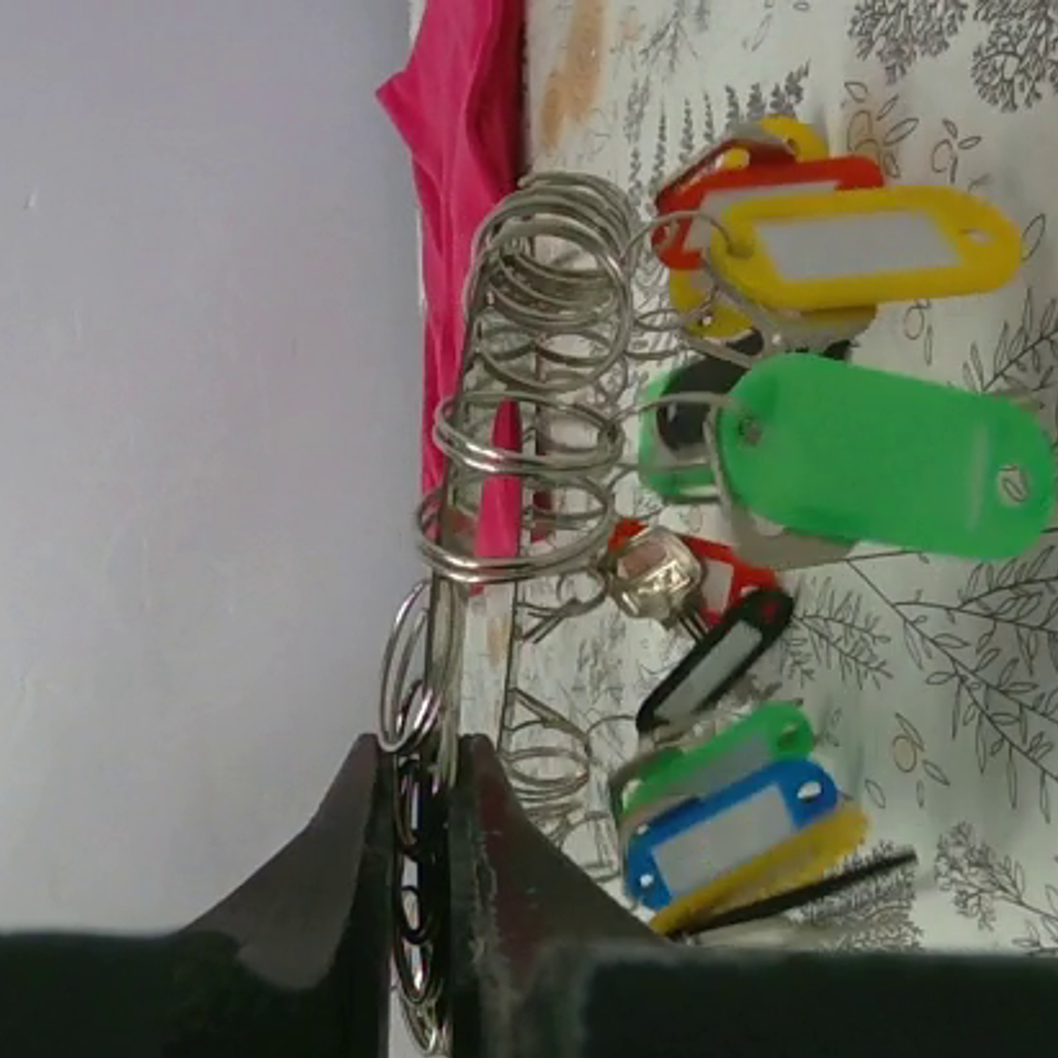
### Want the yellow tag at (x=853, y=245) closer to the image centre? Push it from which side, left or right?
right

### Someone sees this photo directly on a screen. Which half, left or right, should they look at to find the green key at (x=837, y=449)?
right

